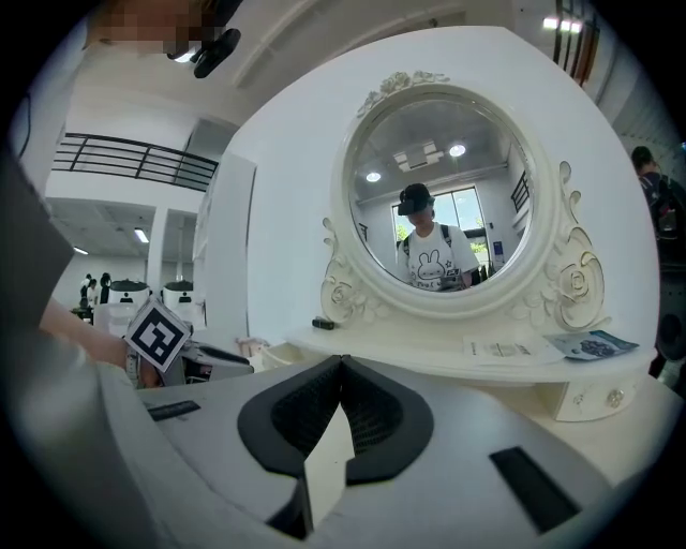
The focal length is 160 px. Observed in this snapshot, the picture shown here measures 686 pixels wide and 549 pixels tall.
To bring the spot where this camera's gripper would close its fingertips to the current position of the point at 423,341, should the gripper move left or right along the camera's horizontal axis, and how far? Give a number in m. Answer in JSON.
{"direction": "right", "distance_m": 0.173}

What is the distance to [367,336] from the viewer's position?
38.0 cm

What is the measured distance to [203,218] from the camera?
104.7cm

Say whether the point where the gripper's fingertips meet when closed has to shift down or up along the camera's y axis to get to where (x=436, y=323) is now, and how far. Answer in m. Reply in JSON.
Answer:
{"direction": "down", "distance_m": 0.044}

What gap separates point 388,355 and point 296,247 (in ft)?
1.633

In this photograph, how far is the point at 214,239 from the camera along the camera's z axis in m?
0.784

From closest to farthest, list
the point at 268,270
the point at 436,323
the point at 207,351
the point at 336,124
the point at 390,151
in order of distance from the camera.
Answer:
1. the point at 207,351
2. the point at 436,323
3. the point at 390,151
4. the point at 336,124
5. the point at 268,270

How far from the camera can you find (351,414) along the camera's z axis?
88mm

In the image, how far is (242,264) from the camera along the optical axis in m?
0.916

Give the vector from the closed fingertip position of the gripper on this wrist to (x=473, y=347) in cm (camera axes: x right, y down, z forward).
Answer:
(22.0, 6.9, 10.3)

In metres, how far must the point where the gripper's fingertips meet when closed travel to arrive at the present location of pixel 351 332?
0.315

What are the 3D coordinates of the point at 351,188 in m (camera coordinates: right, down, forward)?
(0.023, -0.248, 0.436)

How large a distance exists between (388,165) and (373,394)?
48.4 cm

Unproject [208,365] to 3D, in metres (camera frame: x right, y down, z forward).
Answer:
(-0.192, 0.131, 0.173)

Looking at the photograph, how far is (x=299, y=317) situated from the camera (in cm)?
58.2

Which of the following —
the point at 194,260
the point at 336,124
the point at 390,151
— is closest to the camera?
the point at 390,151

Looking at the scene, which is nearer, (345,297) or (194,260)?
(345,297)

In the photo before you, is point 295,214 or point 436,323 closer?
point 436,323

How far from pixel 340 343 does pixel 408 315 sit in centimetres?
15.9

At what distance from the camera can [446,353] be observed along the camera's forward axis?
225 mm

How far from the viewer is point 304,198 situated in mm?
583

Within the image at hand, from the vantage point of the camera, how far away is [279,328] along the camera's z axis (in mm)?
679

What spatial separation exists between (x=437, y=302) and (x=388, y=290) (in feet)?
0.339

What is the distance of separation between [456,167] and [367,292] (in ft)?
1.177

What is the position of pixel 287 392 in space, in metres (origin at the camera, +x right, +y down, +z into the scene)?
(-0.026, 0.056, 0.064)

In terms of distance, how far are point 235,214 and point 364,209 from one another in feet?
2.962

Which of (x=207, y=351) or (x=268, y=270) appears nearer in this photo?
(x=207, y=351)
